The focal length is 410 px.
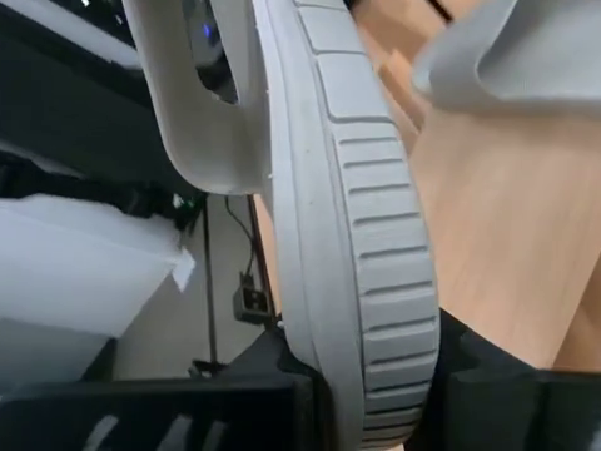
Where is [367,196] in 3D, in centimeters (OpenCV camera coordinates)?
(1.1, -0.5, 6.7)

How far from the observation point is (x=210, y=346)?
2701mm

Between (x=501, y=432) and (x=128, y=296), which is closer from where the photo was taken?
(x=501, y=432)

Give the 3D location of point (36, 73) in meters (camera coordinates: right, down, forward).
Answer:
(-1.911, -1.104, 3.016)

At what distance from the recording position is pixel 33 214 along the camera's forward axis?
9.737ft

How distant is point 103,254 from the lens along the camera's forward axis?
10.984ft

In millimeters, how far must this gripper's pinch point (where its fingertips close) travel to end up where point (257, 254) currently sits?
591

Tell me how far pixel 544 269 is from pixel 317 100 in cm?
26.9

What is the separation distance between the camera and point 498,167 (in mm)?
328

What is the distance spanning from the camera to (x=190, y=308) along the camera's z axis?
123.18 inches

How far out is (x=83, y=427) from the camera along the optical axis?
1.45 inches

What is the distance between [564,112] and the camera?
11.74 inches

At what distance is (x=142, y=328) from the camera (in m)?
3.849

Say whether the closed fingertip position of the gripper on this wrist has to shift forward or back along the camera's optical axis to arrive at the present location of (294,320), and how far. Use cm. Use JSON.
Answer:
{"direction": "back", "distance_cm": 4.0}

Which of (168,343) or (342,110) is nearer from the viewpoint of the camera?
(342,110)

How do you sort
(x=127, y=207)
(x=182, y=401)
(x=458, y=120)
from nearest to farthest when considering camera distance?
(x=182, y=401), (x=458, y=120), (x=127, y=207)

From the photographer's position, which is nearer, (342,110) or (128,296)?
(342,110)

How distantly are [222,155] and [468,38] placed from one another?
268 mm

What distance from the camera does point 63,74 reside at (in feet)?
10.124

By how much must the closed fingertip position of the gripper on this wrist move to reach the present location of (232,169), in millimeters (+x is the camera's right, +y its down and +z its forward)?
(-40, -39, 39)

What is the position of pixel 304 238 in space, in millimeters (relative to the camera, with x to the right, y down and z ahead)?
(1, 2, 67)

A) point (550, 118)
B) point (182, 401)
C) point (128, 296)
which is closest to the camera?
point (182, 401)

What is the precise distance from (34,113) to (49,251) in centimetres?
101.7

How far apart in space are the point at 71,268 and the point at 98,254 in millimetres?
246

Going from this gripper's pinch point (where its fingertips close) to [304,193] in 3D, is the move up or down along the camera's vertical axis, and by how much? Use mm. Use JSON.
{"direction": "up", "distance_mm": 24}

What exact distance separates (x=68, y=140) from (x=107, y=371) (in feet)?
7.905

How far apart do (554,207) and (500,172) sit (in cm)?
5.6
